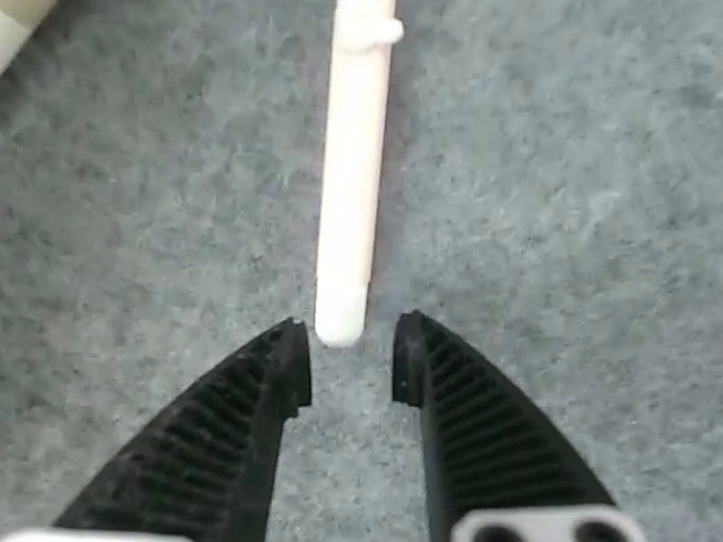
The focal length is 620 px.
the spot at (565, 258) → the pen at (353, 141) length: 58 millimetres
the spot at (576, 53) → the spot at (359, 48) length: 49 millimetres
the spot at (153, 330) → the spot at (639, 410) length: 123 millimetres
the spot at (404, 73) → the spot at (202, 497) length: 94 millimetres
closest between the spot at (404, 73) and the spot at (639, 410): the spot at (404, 73)
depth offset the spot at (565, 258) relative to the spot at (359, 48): 25 millimetres
